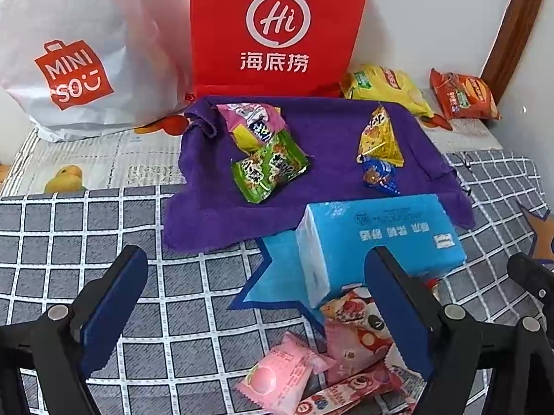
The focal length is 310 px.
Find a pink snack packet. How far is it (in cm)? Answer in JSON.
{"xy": [276, 382], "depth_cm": 19.1}
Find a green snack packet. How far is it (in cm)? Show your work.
Location: (279, 161)
Opposite edges: (239, 188), (298, 147)
Size in the image = √((298 − 239)² + (188 − 147)²) = 72 px
Physical size ≈ 8.0 cm
Distance = focal length × physical size / size in the image = 310 × 8.0 / 72 = 34.4 cm
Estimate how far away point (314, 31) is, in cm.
37.3
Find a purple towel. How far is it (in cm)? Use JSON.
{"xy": [210, 215], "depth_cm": 27.7}
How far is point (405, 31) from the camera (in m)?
0.496
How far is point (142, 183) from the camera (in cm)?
34.8
